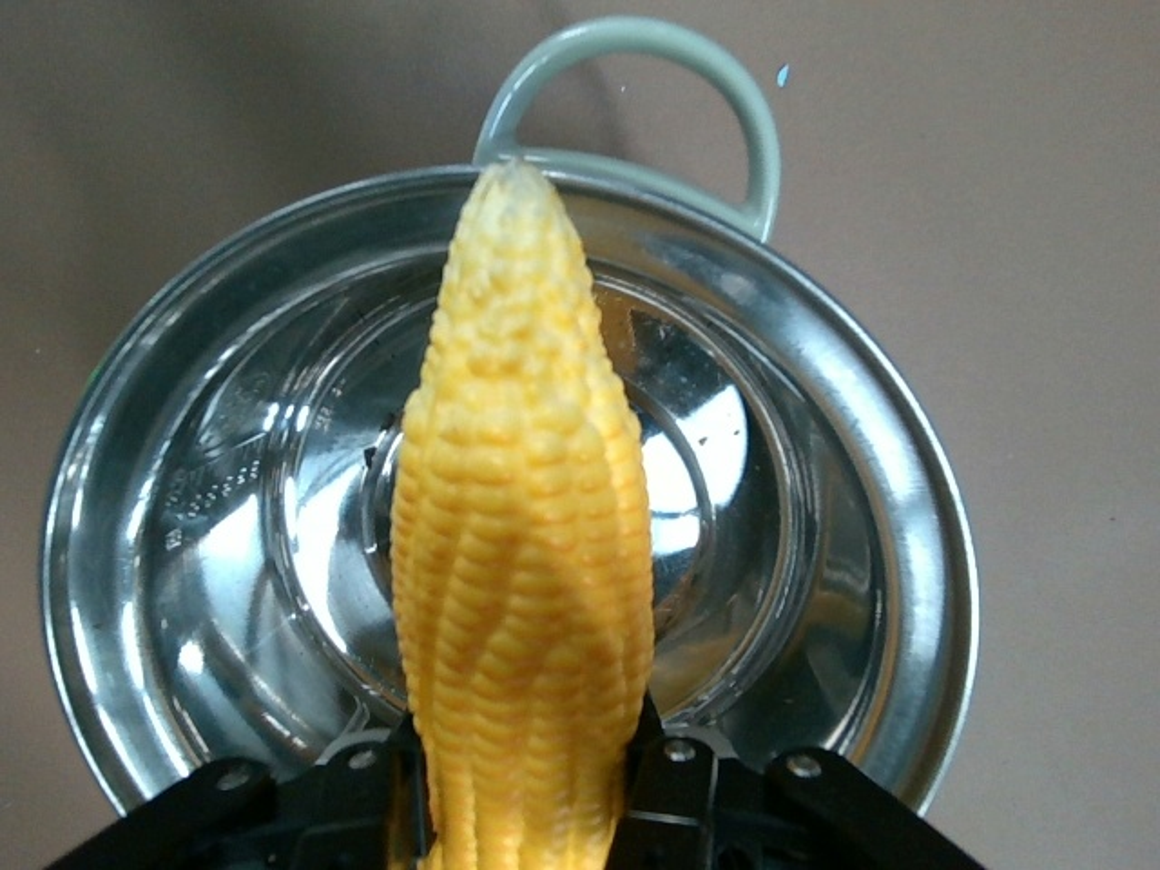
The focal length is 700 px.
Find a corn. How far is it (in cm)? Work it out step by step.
Location: (522, 526)
Endpoints: (392, 515), (647, 515)
Size in pixels = 647 - 392 = 255 px
True size ~ 4.1 cm
Depth = focal length * true size / size in pixels = 700 * 4.1 / 255 = 11.3 cm
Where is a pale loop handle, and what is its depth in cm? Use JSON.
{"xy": [637, 91], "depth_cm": 27.2}
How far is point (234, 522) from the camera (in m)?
0.209
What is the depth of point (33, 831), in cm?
35.7
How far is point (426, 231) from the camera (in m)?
0.154
